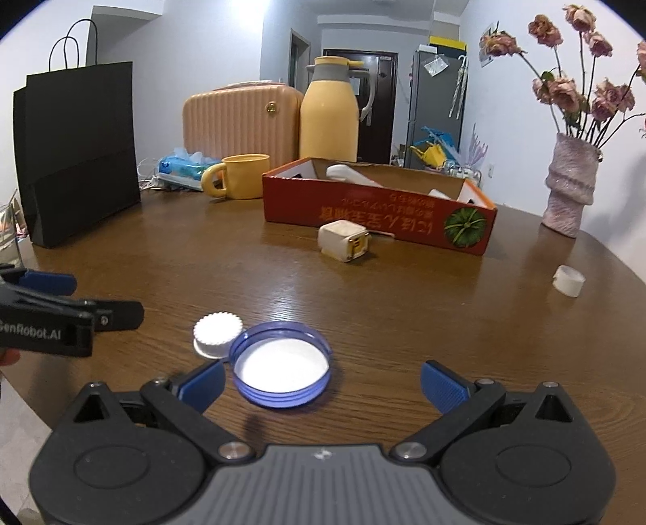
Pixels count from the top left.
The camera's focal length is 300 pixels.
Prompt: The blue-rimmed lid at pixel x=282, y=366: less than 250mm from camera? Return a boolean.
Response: true

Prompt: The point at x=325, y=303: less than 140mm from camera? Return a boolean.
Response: false

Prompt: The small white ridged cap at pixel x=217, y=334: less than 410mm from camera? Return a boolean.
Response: true

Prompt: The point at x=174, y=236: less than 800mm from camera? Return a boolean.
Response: true

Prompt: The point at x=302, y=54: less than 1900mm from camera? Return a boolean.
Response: false

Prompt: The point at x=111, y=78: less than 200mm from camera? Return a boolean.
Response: false

